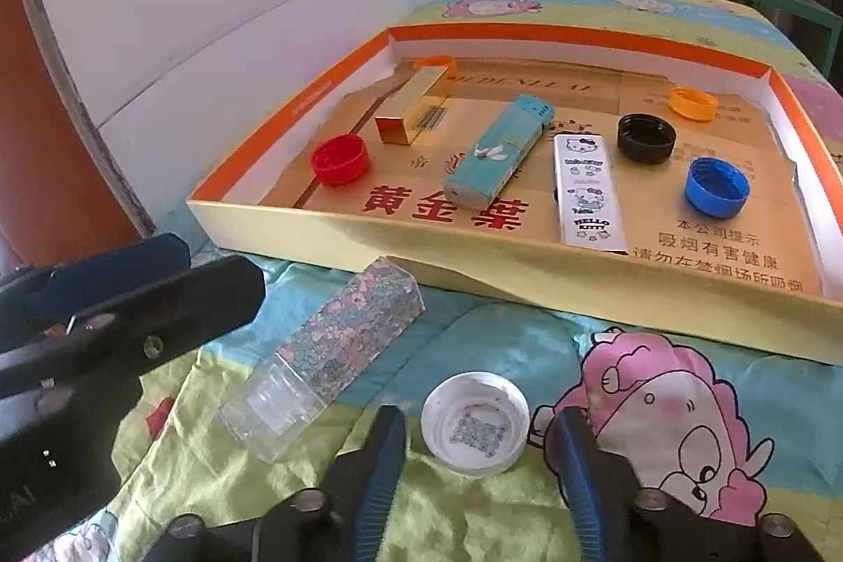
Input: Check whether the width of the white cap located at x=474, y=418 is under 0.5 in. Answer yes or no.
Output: no
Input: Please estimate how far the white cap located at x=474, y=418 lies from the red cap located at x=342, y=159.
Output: 6.3 in
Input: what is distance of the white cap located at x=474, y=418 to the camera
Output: 4.8 in
